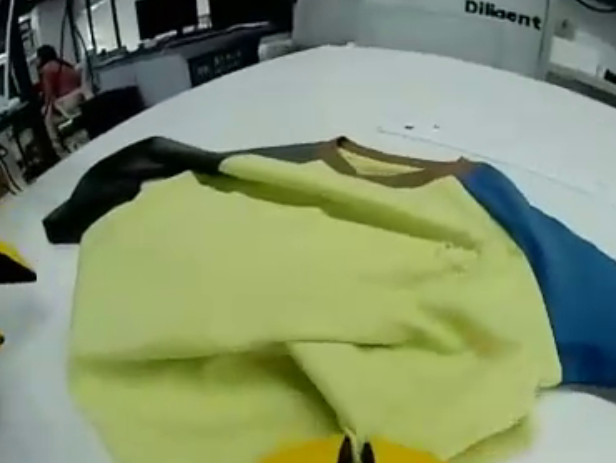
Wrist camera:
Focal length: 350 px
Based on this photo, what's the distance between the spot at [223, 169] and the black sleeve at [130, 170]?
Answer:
12.6 centimetres.
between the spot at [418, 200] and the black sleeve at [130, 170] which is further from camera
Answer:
The black sleeve at [130, 170].
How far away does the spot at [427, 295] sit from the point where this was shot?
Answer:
17.8 centimetres.
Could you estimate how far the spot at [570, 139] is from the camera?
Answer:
37.8 centimetres.
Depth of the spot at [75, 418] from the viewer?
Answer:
14.0 centimetres.
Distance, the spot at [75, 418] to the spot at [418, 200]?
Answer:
26.5 centimetres.
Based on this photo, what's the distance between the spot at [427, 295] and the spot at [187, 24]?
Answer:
310.5 centimetres.
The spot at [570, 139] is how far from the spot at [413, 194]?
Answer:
32.2 centimetres.
